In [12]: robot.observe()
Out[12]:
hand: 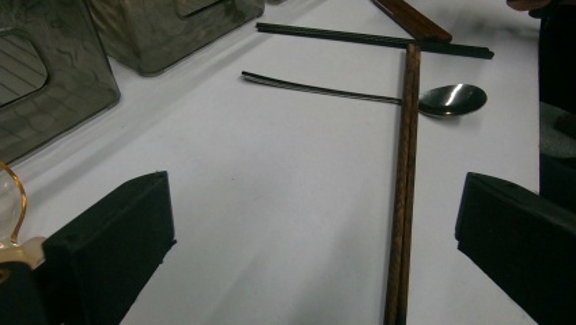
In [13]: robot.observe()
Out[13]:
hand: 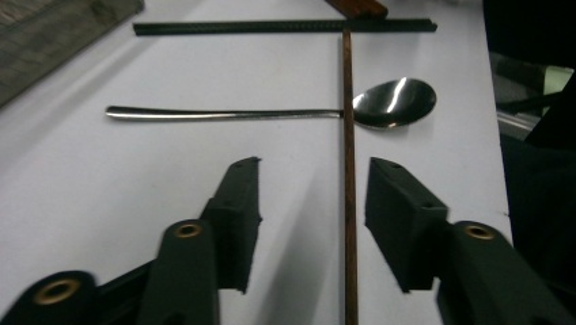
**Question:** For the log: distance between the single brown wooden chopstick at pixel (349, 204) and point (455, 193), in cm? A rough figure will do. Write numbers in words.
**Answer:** six centimetres

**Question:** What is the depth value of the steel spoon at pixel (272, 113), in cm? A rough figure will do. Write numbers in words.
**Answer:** seventeen centimetres

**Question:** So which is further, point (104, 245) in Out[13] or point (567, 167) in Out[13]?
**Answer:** point (567, 167) in Out[13]

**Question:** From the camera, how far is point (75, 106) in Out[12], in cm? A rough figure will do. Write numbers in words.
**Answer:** seventeen centimetres

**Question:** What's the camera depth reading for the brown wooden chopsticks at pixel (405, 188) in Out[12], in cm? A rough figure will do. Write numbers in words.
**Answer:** seventeen centimetres

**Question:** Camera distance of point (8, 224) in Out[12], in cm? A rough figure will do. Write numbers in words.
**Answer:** fourteen centimetres

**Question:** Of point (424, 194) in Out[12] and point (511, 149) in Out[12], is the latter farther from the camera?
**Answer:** yes

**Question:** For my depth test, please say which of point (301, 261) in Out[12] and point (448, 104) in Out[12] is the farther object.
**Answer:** point (448, 104) in Out[12]

